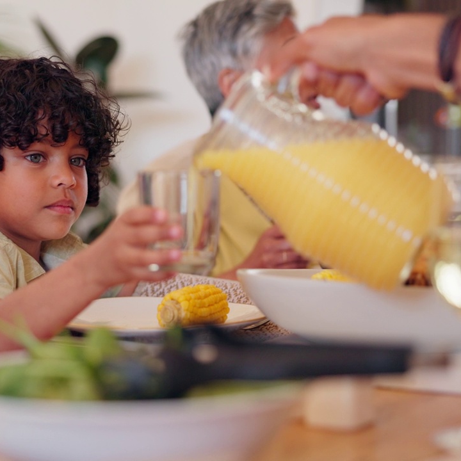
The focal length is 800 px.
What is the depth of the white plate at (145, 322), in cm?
109.9
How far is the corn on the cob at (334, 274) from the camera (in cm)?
97.5
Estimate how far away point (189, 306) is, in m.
1.017
